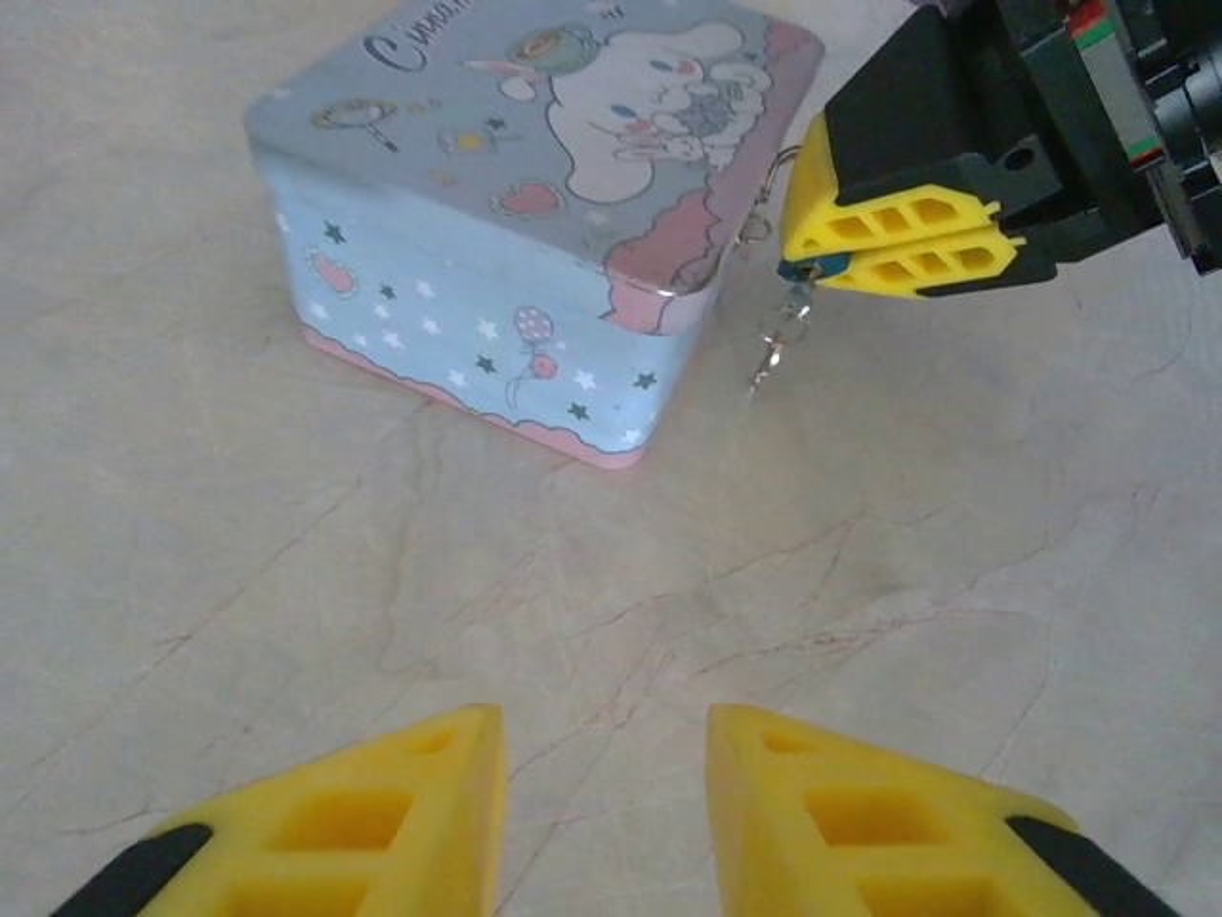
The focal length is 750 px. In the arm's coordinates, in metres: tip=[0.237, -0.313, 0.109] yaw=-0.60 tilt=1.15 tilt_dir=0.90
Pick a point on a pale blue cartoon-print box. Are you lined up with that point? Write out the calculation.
Pale blue cartoon-print box: pixel (516, 182)
Spot straight below the gripper: (533, 885)
Offset right in the picture ≈ -0.021 m
Offset up in the picture ≈ 0.146 m
Picture right, in the arm's axes = (cos(yaw), sin(yaw)) = (cos(-0.60), sin(-0.60)) = (0.825, -0.565)
Picture up, in the arm's axes = (-sin(yaw), cos(yaw)) = (0.565, 0.825)
Move = offset right × picture right + offset up × picture up = -0.021 × (0.825, -0.565) + 0.146 × (0.565, 0.825) = (0.065, 0.132) m
New position = tip + move = (0.237, -0.313) + (0.065, 0.132) = (0.302, -0.181) m
Distance to move = √(0.065² + 0.132²) = 0.147 m
Lined up (within 0.02 m)? 0.147 ≥ 0.02, so no
